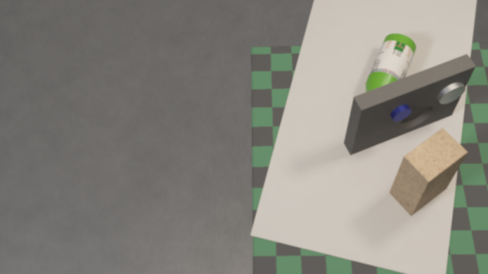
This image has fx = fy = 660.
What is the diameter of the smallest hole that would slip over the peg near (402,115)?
approx. 1 inch
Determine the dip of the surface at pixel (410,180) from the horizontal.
approx. 90°
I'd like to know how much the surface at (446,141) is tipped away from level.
approx. 0°
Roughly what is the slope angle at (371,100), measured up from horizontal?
approx. 0°
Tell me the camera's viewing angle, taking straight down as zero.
approx. 28°
